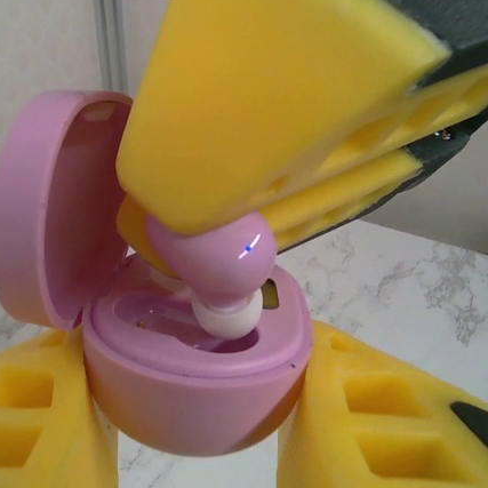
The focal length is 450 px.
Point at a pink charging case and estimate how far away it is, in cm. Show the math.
Position in the image: (191, 393)
Opposite edges: (7, 137), (273, 430)
Apparent span = sqrt((273 - 7)**2 + (430 - 137)**2) = 396 px
Physical span ~ 5.7 cm
Depth = focal length * physical span / apparent span = 450 * 5.7 / 396 = 6.5 cm
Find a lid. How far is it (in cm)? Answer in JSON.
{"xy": [56, 248], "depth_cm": 7.8}
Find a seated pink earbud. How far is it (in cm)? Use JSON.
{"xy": [224, 264], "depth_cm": 6.0}
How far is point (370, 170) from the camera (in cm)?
8.5
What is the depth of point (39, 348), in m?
0.074
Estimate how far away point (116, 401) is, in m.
0.066
